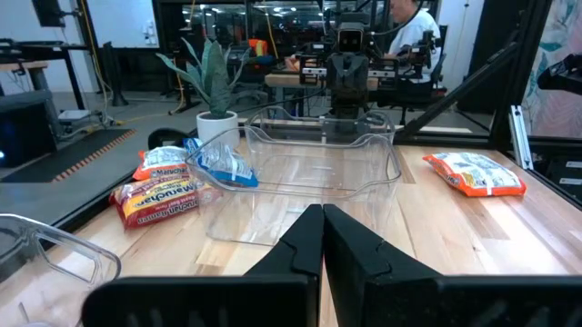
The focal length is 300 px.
Input: Which one's further back, the spot at pixel x=114, y=93 or the spot at pixel x=52, y=304?
Output: the spot at pixel x=114, y=93
Input: Are the camera and the spot at pixel x=145, y=110 separated by more than 3 metres? Reply YES or NO.
Output: YES
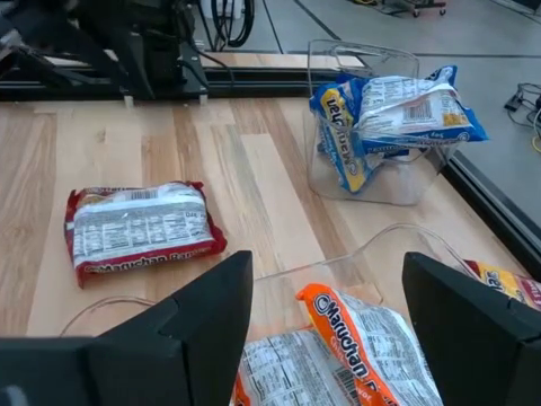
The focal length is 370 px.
Input: Which one's further back, the spot at pixel x=445, y=59 or the spot at pixel x=196, y=365?
Output: the spot at pixel x=445, y=59
Input: Are the camera and the spot at pixel x=450, y=55 separated by more than 7 metres? Reply YES or NO.
Output: NO
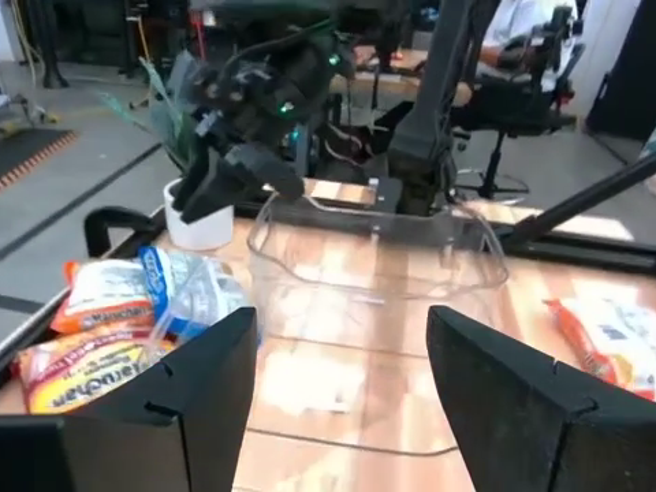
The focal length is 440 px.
Input: Which one's further back, the spot at pixel x=612, y=29 or the spot at pixel x=208, y=271?
Output: the spot at pixel x=612, y=29
Input: Are the camera and the spot at pixel x=569, y=153 separated by more than 6 metres? Reply YES or NO.
Output: NO
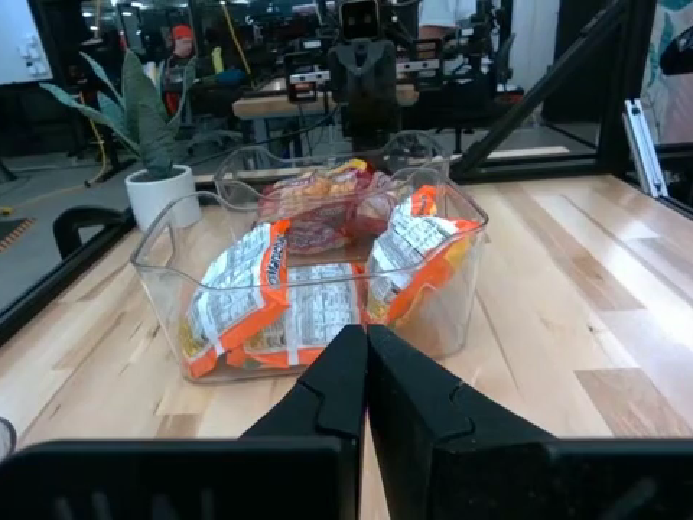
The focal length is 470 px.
Input: Which one's further back, the spot at pixel x=386, y=252 or the spot at pixel x=272, y=103?
Output: the spot at pixel x=272, y=103
Input: Are the camera and the spot at pixel x=7, y=208 separated by more than 9 metres? Reply YES or NO.
Output: NO
